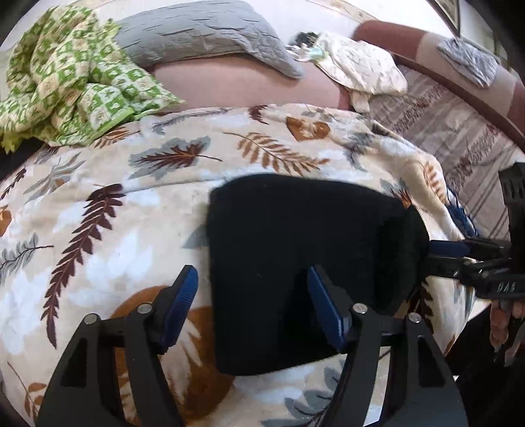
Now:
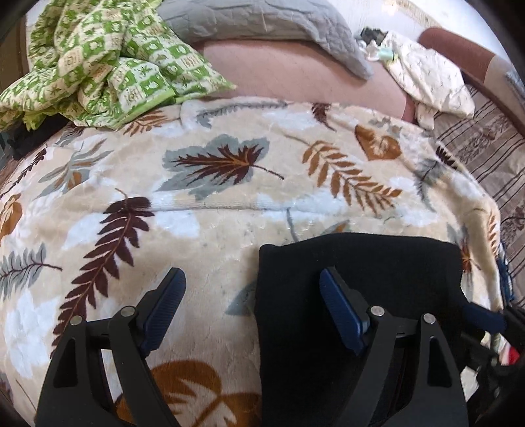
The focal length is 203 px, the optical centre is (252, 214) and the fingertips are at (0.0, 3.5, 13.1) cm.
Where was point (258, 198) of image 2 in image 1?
[201, 172]
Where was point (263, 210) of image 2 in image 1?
[206, 180]
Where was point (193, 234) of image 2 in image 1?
[155, 201]
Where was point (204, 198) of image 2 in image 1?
[161, 177]
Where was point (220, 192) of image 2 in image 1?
[172, 172]
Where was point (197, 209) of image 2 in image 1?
[157, 186]
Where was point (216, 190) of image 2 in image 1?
[170, 171]
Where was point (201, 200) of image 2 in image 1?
[160, 179]
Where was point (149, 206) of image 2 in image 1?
[121, 189]
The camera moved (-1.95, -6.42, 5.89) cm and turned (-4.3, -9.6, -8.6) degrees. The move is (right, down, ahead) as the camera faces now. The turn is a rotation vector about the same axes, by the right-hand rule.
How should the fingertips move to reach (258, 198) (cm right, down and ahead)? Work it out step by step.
Same point in image 1: (201, 172)
Lens distortion: small
Corrected for the turn = (201, 172) rotated by (4.3, 9.6, 8.6) degrees = (243, 152)
Disparity in y = 152 − 198 = -46 px
Pixels from centre = 152 − 214 = -62 px
Depth = (focal length × move down − pixels from centre × move ahead) ÷ disparity = (203 × (-6.42) − (-62) × 5.89) ÷ (-46) = (-1303.26 − (-365.18)) ÷ (-46) = -938.08 ÷ (-46) = 20.4 cm
Right of the camera = (x − centre x) × depth ÷ focal length = (258 − 252) × 20.4 ÷ 203 = 0.6 cm
Down from the camera = (y − centre y) × depth ÷ focal length = (198 − 214) × 20.4 ÷ 203 = -1.6 cm
From the fingertips = (right, down, depth) − fingertips = (0.6, -1.6, 20.4) − (0.0, 3.5, 13.1) = (0.6, -5.1, 7.3) cm
Between the fingers? no
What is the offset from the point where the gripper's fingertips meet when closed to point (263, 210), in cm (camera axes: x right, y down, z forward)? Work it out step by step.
Same point in image 1: (206, 180)
Lens distortion: small
Corrected for the turn = (206, 180) rotated by (4.3, 9.6, 8.6) degrees = (247, 161)
Disparity in y = 161 − 210 = -49 px
Pixels from centre = 161 − 214 = -53 px
Depth = (focal length × move down − pixels from centre × move ahead) ÷ disparity = (203 × (-6.42) − (-53) × 5.89) ÷ (-49) = (-1303.26 − (-312.17)) ÷ (-49) = -991.09 ÷ (-49) = 20.2 cm
Right of the camera = (x − centre x) × depth ÷ focal length = (263 − 252) × 20.2 ÷ 203 = 1.1 cm
Down from the camera = (y − centre y) × depth ÷ focal length = (210 − 214) × 20.2 ÷ 203 = -0.4 cm
From the fingertips = (right, down, depth) − fingertips = (1.1, -0.4, 20.2) − (0.0, 3.5, 13.1) = (1.1, -3.9, 7.1) cm
Between the fingers? no
